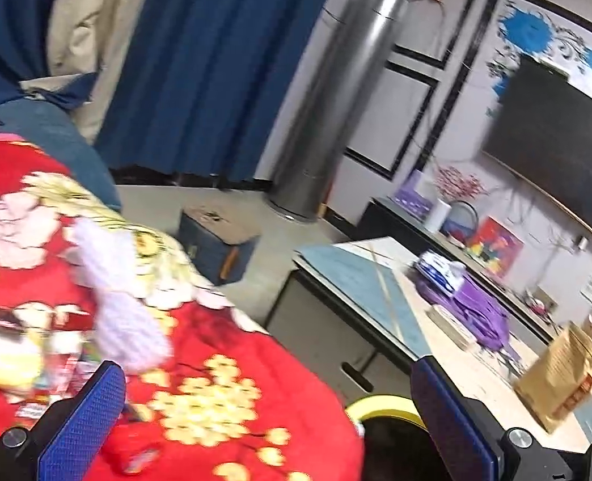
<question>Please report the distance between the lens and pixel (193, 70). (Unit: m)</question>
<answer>1.68 m.</answer>
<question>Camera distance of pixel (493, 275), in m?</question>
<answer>1.76 m.</answer>
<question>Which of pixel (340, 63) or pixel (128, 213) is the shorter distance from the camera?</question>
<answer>Pixel (128, 213).</answer>
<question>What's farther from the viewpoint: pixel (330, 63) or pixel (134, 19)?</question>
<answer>Pixel (330, 63).</answer>
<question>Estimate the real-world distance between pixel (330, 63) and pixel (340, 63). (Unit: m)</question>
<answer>0.09 m.</answer>
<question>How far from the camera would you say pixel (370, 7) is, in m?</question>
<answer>1.94 m.</answer>
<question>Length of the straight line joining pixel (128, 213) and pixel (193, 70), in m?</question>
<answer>0.84 m.</answer>
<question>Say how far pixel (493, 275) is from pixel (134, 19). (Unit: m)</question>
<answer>2.29 m.</answer>
